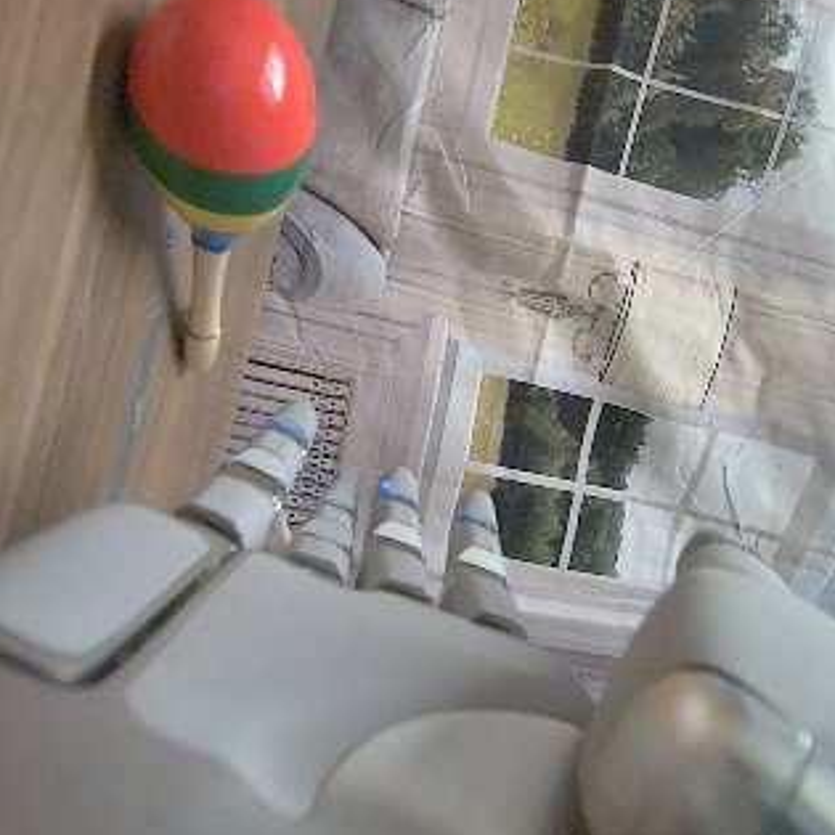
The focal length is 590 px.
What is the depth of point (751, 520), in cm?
62.4
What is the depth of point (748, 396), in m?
0.59
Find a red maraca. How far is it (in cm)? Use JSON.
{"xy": [218, 64], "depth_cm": 15.8}
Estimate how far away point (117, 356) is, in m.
0.23
